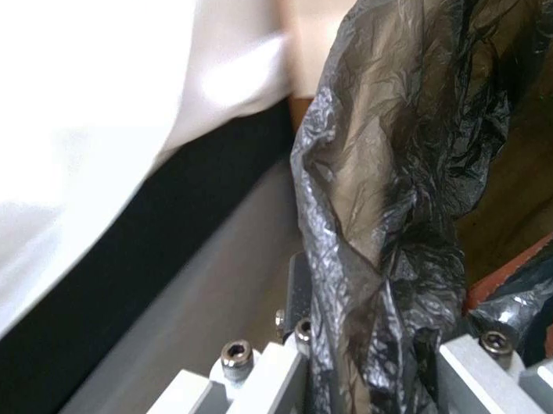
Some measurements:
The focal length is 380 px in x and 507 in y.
Operator: I want to know how far pixel (67, 133) is from the camera. (Unit: centimetres) Roughly is fine.
Robot: 36 centimeters.
Operator: I want to know how far pixel (234, 92) is from the camera. (Unit: centimetres) Roughly is fine.
Robot: 55 centimeters.
Operator: I want to know how far pixel (164, 257) is from the camera. (Unit: centimetres) Roughly is fine.
Robot: 54 centimeters.
